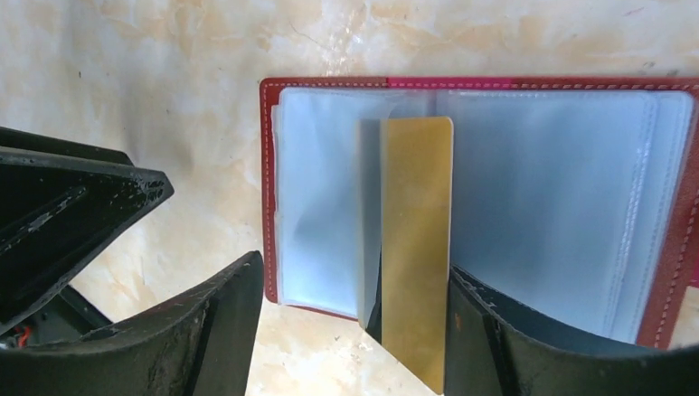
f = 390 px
- What's the range from the camera to point column 578, row 221?
- 0.131 metres
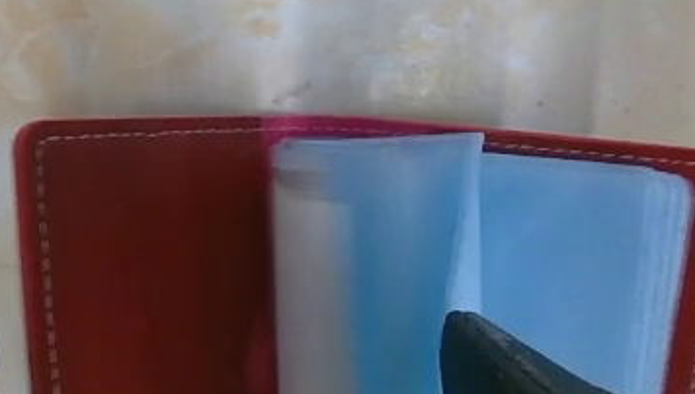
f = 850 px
- What's the range from the camera to point column 660, row 104?
- 0.214 metres
